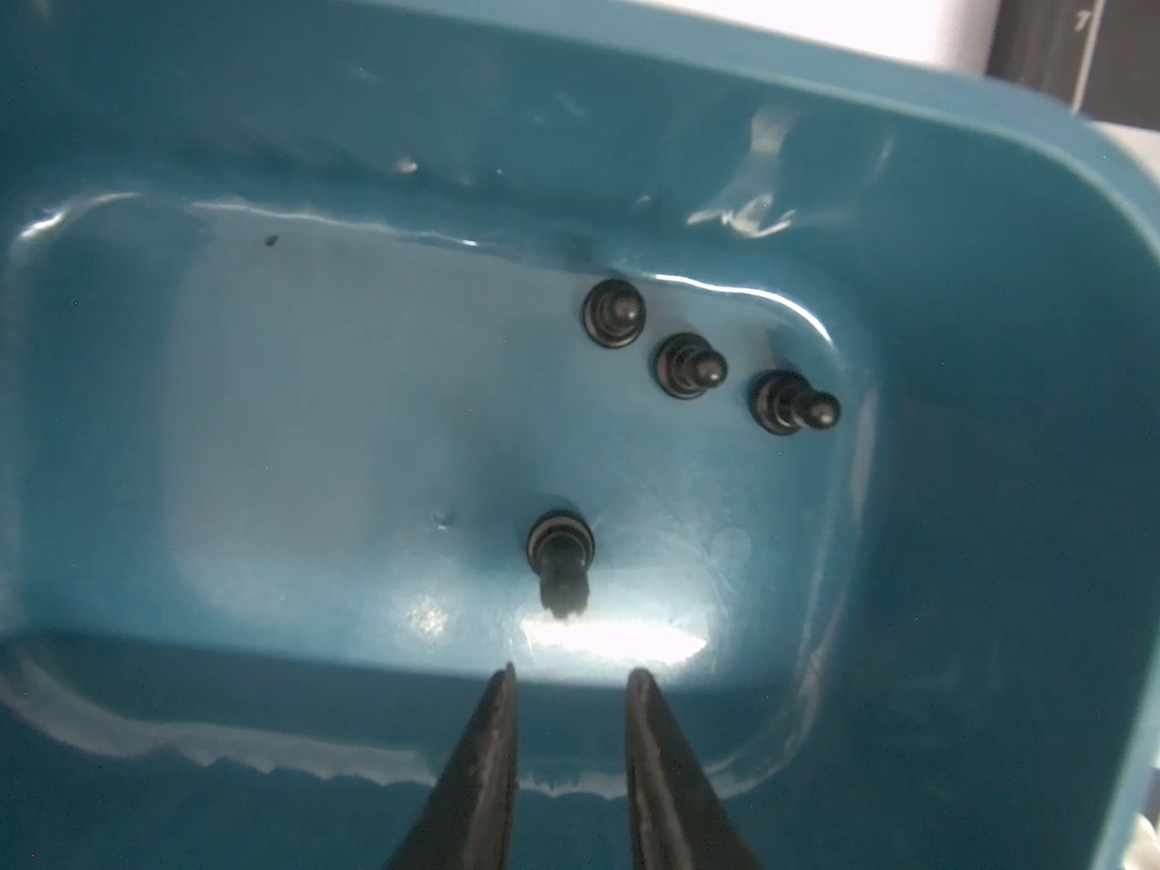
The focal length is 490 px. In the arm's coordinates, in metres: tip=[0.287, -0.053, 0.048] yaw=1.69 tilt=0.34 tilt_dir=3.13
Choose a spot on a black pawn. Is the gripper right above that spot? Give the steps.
Black pawn: at (693, 370)
Spot straight below the gripper: (561, 607)
Gap right in the picture ~ 0.028 m
Gap up in the picture ~ 0.059 m
Picture right, in the arm's axes = (cos(yaw), sin(yaw)) = (cos(1.69), sin(1.69)) = (-0.119, 0.993)
Picture up, in the arm's axes = (-sin(yaw), cos(yaw)) = (-0.993, -0.119)
Move = gap right * picture right + gap up * picture up = 0.028 * (-0.119, 0.993) + 0.059 * (-0.993, -0.119) = (-0.062, 0.021) m
Target = tip + move = (0.287, -0.053) + (-0.062, 0.021) = (0.225, -0.032) m
Length of the move = sqrt((-0.062)**2 + 0.021**2) = 0.065 m
Lined up (within 0.02 m)? 0.065 >= 0.02, so no
